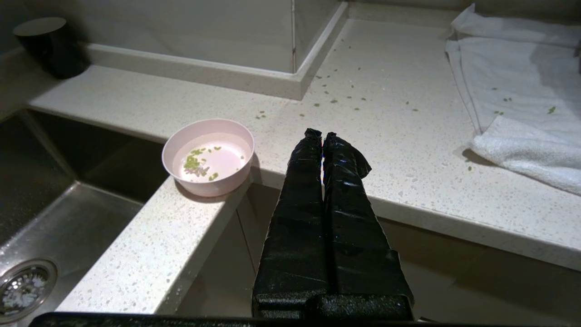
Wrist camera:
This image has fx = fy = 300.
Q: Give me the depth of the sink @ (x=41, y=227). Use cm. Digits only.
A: 61
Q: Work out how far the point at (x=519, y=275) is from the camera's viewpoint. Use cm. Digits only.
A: 42
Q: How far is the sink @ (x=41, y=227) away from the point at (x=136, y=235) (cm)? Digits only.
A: 41
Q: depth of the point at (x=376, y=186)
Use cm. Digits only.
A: 40
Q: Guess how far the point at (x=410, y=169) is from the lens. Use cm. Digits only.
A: 42
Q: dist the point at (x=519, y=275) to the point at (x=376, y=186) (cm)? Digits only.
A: 24
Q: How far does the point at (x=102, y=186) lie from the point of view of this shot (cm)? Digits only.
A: 66
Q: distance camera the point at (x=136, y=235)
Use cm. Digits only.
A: 36
